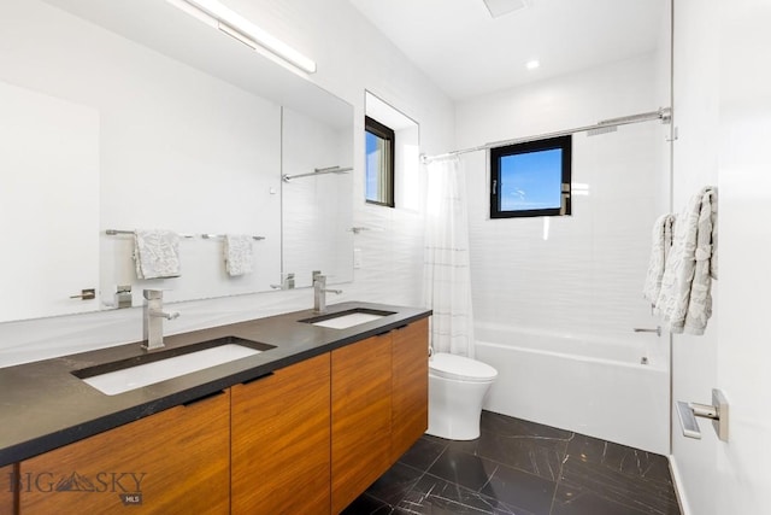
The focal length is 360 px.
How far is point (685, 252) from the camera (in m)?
0.963
